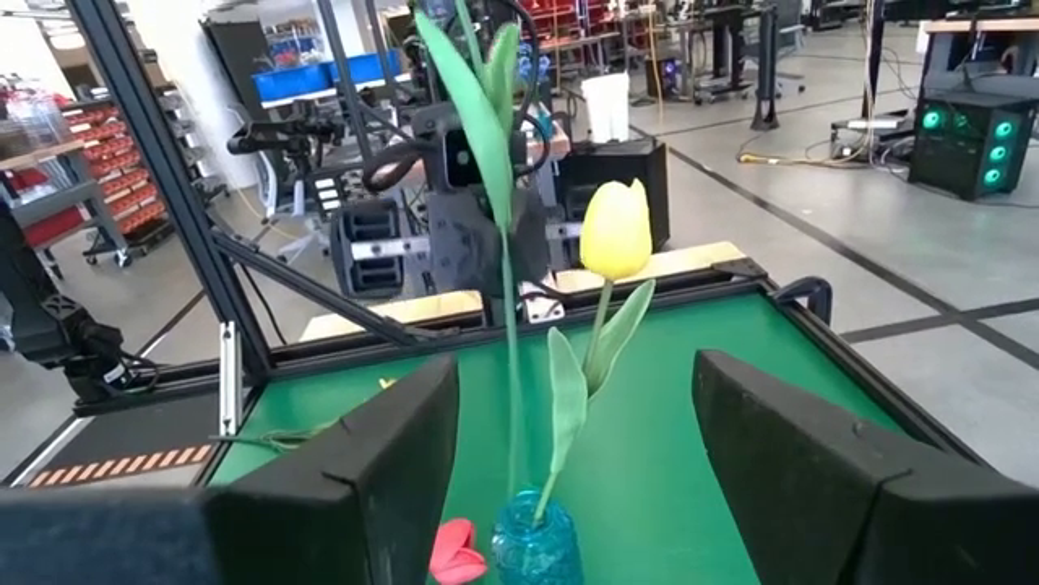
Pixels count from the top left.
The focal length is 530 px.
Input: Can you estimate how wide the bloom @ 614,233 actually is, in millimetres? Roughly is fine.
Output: 31
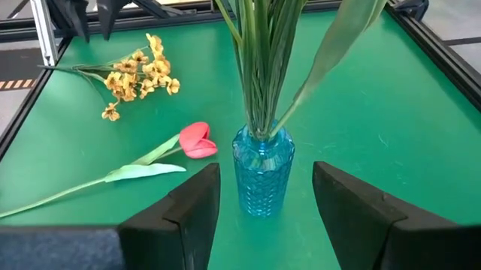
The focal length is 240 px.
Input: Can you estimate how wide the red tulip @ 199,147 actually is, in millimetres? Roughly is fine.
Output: 38
